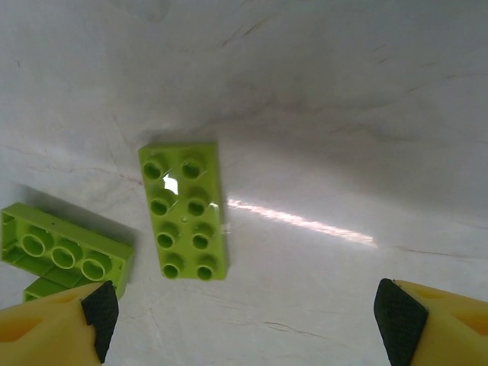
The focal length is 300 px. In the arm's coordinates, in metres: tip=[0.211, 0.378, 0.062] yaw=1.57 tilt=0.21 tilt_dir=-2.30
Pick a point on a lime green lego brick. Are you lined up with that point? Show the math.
Lime green lego brick: pixel (180, 171)
Going straight down, the gripper lands at: (260, 229)
Error right in the picture: about -0.031 m
Error up in the picture: about 0.029 m
Picture right, in the arm's axes = (cos(yaw), sin(yaw)) = (cos(1.57), sin(1.57)) = (0.001, 1.000)
Picture up, in the arm's axes = (-sin(yaw), cos(yaw)) = (-1.000, 0.001)
Move = error right * picture right + error up * picture up = -0.031 * (0.001, 1.000) + 0.029 * (-1.000, 0.001) = (-0.029, -0.031) m
New position = tip + move = (0.211, 0.378) + (-0.029, -0.031) = (0.182, 0.347) m
Length of the move = sqrt((-0.029)^2 + (-0.031)^2) = 0.042 m
Lined up (within 0.02 m)? 0.042 >= 0.02, so no
